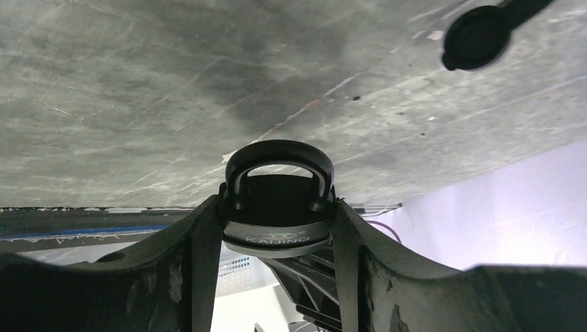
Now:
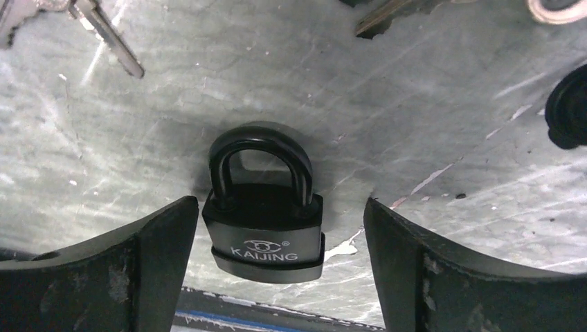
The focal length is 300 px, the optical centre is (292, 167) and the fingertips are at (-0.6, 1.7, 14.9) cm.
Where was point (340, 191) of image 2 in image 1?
[266, 95]
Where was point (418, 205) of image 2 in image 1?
[324, 106]
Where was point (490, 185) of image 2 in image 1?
[378, 89]
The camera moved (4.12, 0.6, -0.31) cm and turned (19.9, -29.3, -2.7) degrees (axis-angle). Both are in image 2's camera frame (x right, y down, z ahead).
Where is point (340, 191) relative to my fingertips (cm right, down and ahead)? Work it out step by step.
Match in image 1: (266, 95)
Lens distortion: small
With the camera's turn undone = (266, 95) rotated by (-19.9, 29.3, 2.7) degrees = (429, 204)
Parallax in x = 429 − 340 = 89 px
Pixels from centre = 429 − 292 = 137 px
Depth = (focal length × move right − pixels from centre × move ahead) / parallax = (300 × 4.12 − 137 × (-0.31)) / 89 = (1236 − (-42.47)) / 89 = 1278.47 / 89 = 14.4 cm
Right of the camera = (x − centre x) × depth / focal length = (340 − 292) × 14.4 / 300 = 2.3 cm
Down from the camera = (y − centre y) × depth / focal length = (191 − 167) × 14.4 / 300 = 1.2 cm
Offset = (right, down, depth) − fingertips = (2.3, 1.2, 14.4) − (-0.6, 1.7, 14.9) = (2.9, -0.5, -0.5) cm
Between the fingers? maybe
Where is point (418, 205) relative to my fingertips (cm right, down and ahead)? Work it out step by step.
Match in image 1: (324, 106)
Lens distortion: small
With the camera's turn undone = (324, 106) rotated by (-19.9, 29.3, 2.7) degrees = (506, 218)
Parallax in x = 506 − 418 = 88 px
Pixels from centre = 506 − 292 = 214 px
Depth = (focal length × move right − pixels from centre × move ahead) / parallax = (300 × 4.12 − 214 × (-0.31)) / 88 = (1236 − (-66.34)) / 88 = 1302.34 / 88 = 14.8 cm
Right of the camera = (x − centre x) × depth / focal length = (418 − 292) × 14.8 / 300 = 6.2 cm
Down from the camera = (y − centre y) × depth / focal length = (205 − 167) × 14.8 / 300 = 1.9 cm
Offset = (right, down, depth) − fingertips = (6.2, 1.9, 14.8) − (-0.6, 1.7, 14.9) = (6.8, 0.2, -0.1) cm
Between the fingers? no
